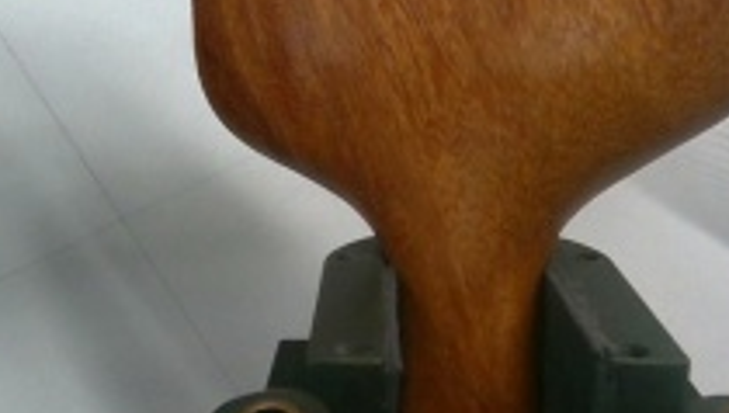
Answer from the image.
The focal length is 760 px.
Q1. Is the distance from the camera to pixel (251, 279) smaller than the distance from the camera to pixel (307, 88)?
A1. no

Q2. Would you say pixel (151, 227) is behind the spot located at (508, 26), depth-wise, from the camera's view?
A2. yes

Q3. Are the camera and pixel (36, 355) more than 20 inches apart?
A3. no

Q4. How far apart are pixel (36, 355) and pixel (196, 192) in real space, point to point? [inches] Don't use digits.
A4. three inches

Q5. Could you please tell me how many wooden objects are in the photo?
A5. There is one wooden object in the photo.

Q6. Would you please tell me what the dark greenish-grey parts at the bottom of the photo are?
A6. They are the jaws of a gripper.

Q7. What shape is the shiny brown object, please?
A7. Wide and rounded, tapering to a narrow neck

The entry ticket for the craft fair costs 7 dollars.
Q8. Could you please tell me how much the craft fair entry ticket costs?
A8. 7 dollars

